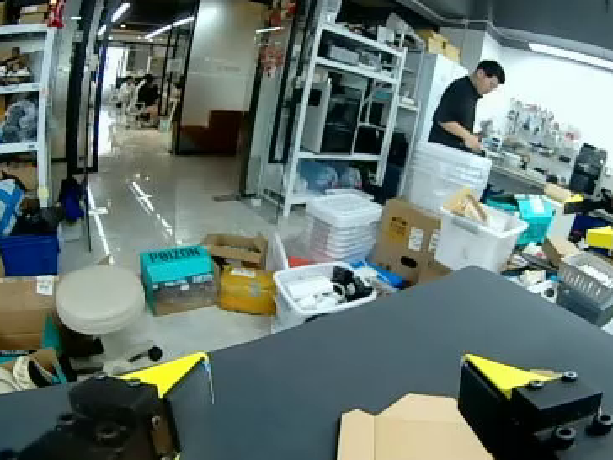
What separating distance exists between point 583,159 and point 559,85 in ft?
3.988

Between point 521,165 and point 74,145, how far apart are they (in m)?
4.952

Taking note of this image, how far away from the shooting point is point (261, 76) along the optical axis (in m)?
3.060

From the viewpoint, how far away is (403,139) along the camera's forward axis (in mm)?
3834

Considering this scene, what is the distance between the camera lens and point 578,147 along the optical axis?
3.608 m

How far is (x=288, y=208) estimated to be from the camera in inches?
124.28

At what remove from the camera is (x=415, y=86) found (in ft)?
12.539

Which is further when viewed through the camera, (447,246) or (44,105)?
(44,105)

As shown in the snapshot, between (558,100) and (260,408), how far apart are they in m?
5.262

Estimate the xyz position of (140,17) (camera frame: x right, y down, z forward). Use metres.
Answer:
(-2.901, -3.578, 4.792)

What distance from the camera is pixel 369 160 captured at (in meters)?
3.714

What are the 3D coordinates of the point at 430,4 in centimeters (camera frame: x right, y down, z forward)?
(159.5, -306.6, 388.4)

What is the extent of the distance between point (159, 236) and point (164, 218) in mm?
361

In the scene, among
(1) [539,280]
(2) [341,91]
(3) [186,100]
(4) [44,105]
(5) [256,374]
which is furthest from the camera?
(3) [186,100]

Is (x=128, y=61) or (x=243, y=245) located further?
(x=128, y=61)

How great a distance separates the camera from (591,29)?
2791mm

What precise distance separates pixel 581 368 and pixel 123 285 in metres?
1.264

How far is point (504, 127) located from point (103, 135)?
6278mm

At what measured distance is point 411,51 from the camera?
3743 mm

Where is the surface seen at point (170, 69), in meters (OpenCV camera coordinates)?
(-2.247, -2.583, 5.081)

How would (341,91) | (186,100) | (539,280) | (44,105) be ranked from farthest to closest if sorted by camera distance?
1. (186,100)
2. (341,91)
3. (44,105)
4. (539,280)

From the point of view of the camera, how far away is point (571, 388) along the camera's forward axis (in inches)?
2.42

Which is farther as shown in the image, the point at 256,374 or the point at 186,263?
the point at 186,263
